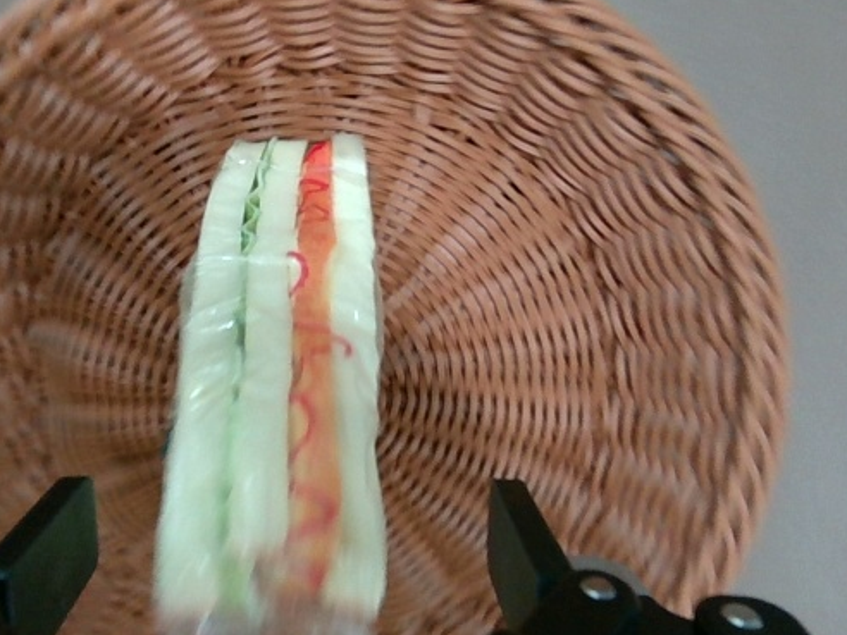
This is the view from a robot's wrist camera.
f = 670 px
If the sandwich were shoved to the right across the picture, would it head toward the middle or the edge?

the middle

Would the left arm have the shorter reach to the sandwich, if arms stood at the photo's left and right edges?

yes

